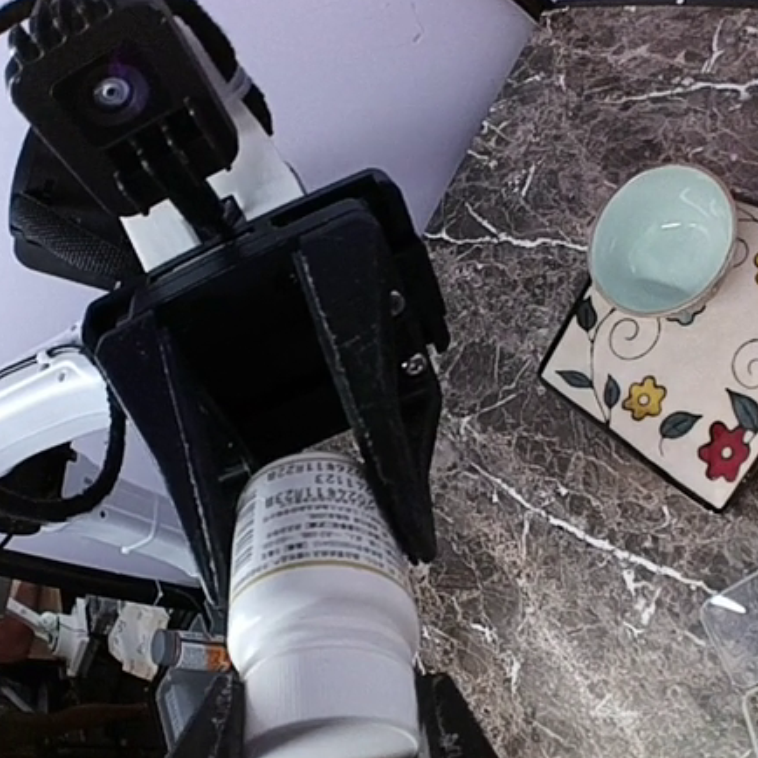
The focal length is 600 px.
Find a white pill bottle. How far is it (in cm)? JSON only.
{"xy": [322, 615], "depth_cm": 8.6}
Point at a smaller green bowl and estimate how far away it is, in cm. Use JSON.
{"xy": [664, 234], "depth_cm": 38.4}
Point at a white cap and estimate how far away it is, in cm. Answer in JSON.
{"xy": [330, 711], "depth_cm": 7.4}
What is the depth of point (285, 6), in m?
0.580
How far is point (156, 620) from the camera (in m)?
0.964
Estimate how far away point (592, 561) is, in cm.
41.0
